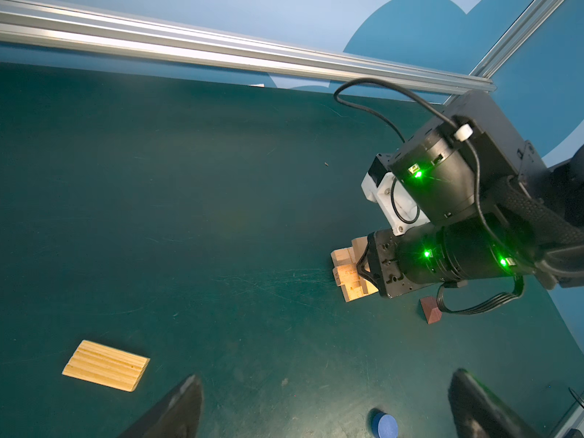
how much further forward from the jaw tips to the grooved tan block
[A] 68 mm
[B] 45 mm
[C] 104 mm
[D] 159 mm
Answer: C
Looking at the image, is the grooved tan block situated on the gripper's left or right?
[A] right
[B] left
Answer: B
